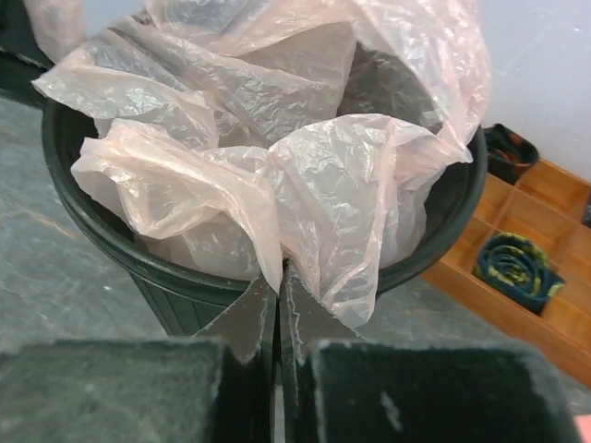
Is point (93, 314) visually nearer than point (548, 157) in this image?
Yes

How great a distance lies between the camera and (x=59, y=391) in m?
0.03

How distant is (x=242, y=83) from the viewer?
0.21 m

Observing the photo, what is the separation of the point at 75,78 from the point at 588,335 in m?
0.56

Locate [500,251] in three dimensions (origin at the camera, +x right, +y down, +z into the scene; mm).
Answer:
(237, 35, 467)

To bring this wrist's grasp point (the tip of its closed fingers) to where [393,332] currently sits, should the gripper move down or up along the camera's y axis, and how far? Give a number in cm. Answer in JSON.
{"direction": "down", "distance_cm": 10.5}

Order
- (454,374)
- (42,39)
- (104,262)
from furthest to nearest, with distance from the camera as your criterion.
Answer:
(104,262) → (42,39) → (454,374)

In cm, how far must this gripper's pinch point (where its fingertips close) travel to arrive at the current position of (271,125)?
9.8

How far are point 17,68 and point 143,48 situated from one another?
0.250ft

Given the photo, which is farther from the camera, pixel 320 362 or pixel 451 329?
pixel 451 329

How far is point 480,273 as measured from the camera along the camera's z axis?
0.44 meters

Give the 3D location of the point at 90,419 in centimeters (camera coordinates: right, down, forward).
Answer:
(-1.5, 1.5, 2.9)

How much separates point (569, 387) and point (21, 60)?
0.56m

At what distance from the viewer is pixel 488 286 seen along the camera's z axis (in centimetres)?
43.4

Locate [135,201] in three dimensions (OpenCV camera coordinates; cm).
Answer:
(-6.1, -0.8, 15.0)

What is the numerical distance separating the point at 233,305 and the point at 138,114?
130 millimetres

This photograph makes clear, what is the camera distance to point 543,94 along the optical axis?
0.55 meters

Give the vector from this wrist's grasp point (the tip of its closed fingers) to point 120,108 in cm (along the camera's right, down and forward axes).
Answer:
(-7.7, -7.1, 3.8)

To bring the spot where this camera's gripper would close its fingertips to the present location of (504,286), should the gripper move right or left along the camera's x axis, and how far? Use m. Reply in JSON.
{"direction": "right", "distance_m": 0.225}

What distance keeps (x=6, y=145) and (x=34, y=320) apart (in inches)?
10.57

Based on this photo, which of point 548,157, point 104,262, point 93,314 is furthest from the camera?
point 548,157

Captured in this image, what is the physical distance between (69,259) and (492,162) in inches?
20.91

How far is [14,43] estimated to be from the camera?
0.711ft

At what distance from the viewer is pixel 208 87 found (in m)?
0.21

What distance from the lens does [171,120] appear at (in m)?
0.19

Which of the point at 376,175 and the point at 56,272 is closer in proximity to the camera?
the point at 376,175

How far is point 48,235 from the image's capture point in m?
0.45
